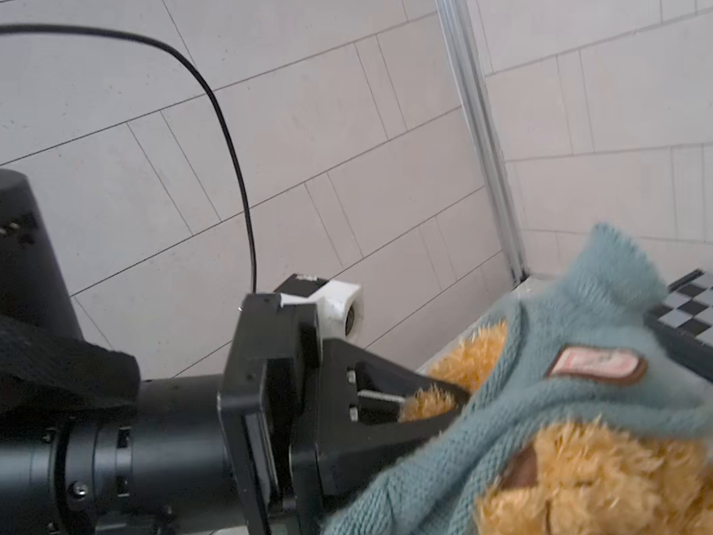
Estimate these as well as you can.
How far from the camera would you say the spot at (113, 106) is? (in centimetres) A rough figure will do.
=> 59 centimetres
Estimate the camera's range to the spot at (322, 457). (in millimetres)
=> 153 millimetres
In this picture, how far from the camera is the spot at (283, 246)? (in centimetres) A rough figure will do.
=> 67 centimetres
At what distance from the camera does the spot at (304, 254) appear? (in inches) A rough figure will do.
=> 27 inches
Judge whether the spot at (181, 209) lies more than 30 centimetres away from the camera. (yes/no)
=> Yes
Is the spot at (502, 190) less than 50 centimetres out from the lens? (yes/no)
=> No
